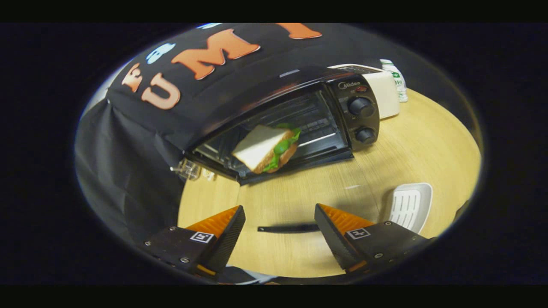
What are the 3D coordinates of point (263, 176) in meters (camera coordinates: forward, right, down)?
(0.315, -0.030, 0.044)

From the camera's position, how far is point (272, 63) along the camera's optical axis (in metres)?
0.459

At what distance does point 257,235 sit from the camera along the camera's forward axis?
0.835 feet

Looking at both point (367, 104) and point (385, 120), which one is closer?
point (367, 104)

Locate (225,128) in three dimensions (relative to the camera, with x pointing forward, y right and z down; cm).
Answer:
(20.0, -7.9, -5.5)

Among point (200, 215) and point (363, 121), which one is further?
point (200, 215)

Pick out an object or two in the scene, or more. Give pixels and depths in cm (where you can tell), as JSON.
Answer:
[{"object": "toaster oven", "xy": [278, 124]}, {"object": "white slotted tray", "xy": [410, 206]}, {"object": "sandwich", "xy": [267, 147]}, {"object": "cream-coloured appliance", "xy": [385, 94], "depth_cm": 19.5}]

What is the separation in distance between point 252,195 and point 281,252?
173 millimetres

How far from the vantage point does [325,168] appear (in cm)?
26.7

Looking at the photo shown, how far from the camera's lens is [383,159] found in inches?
8.26

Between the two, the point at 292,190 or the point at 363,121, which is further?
the point at 292,190

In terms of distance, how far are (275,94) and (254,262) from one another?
354mm

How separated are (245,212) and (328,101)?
0.312 metres

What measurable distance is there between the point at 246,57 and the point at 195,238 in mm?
659

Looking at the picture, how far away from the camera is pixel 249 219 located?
0.293m

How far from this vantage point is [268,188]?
12.47 inches

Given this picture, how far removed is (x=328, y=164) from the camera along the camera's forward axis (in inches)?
10.57

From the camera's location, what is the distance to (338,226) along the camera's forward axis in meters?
0.089
